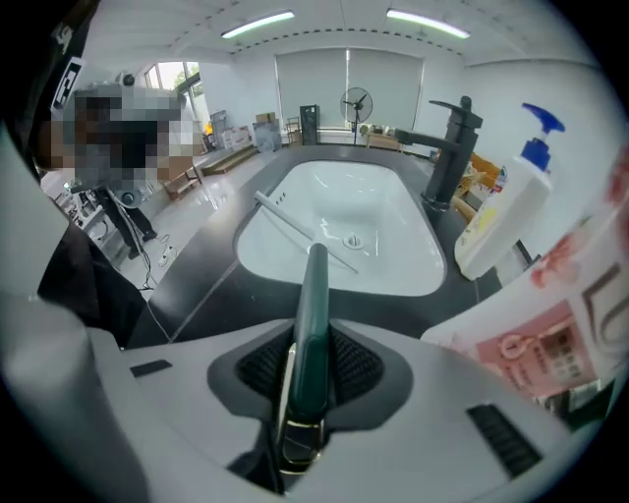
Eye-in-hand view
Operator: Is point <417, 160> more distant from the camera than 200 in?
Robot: No
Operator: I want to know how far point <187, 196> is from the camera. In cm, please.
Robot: 202.5
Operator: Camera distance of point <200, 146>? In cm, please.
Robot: 314.6
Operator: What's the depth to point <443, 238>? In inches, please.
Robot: 7.6
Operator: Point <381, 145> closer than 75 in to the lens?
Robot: No
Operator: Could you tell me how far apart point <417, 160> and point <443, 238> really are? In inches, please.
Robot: 158.9
